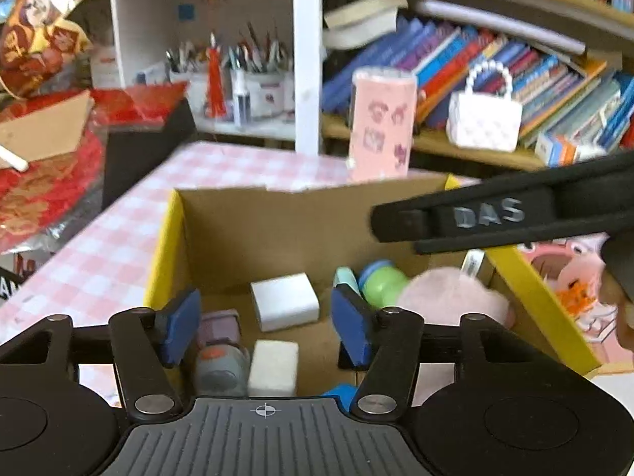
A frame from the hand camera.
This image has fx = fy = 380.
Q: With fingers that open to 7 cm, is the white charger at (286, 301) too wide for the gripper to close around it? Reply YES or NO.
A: NO
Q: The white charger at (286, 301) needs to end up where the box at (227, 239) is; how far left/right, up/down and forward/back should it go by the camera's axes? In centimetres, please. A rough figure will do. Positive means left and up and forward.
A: (5, 5, 1)
